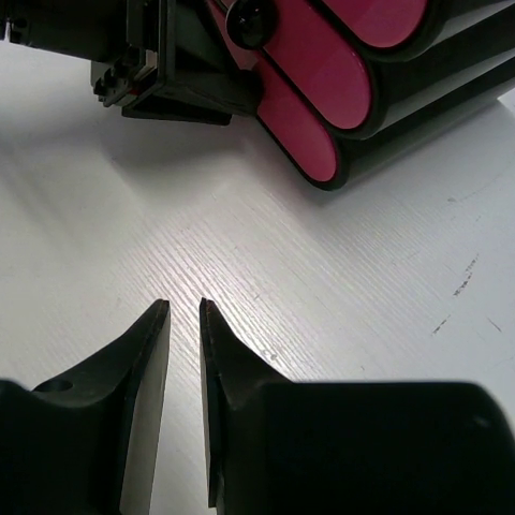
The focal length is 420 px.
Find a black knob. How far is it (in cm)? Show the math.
Position in the image: (252, 18)
Opposite edges: (226, 24), (276, 24)
Apparent size = 276 - 226 = 50 px
Actual size ≈ 2.9 cm
Distance = focal length * actual size / apparent size = 420 * 2.9 / 50 = 24.4 cm
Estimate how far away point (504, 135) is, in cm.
33.7
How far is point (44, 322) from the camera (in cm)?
27.7
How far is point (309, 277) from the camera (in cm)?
29.2
